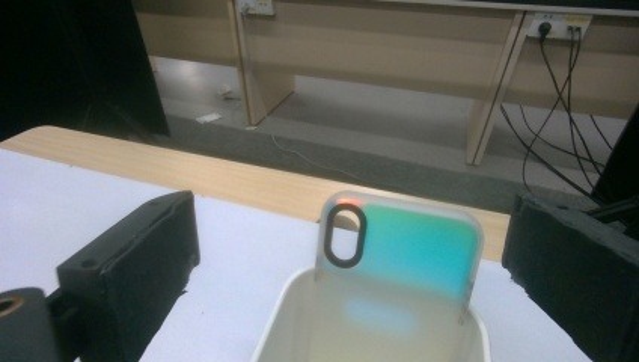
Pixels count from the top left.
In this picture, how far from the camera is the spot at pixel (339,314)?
Roughly 18.7 cm

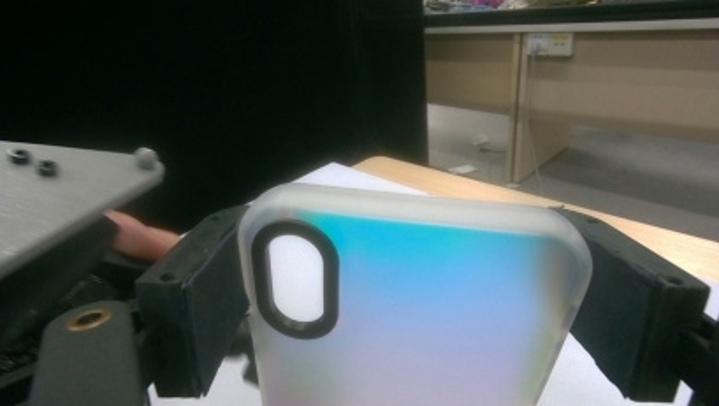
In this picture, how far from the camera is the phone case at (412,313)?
Roughly 8.2 cm

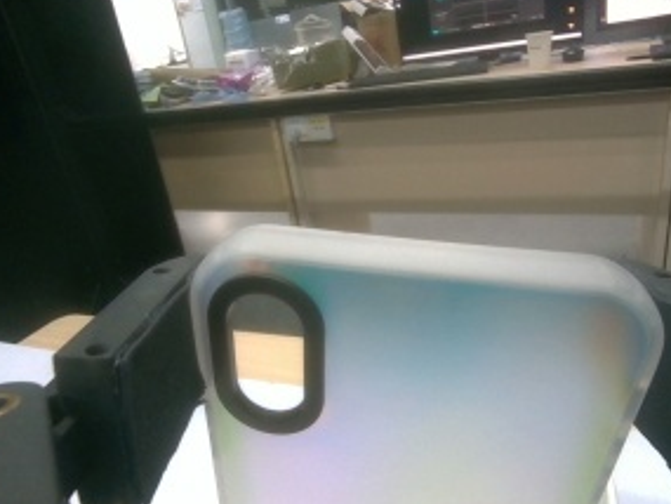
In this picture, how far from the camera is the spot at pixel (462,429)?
Roughly 8.4 cm

